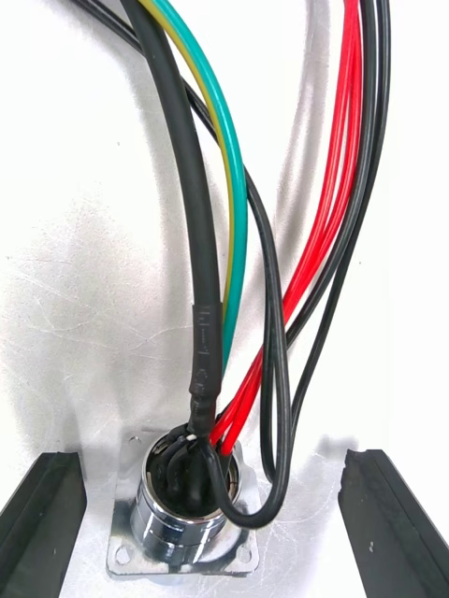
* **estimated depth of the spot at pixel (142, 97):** 8.0 cm
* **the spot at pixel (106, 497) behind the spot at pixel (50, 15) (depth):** 3.1 cm
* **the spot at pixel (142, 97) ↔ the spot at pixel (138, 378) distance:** 6.7 cm
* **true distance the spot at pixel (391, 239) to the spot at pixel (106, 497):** 10.6 cm
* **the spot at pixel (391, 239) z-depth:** 9.2 cm
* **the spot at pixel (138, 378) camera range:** 9.6 cm
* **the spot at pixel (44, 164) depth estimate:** 8.1 cm
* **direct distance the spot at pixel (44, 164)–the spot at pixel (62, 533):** 8.7 cm
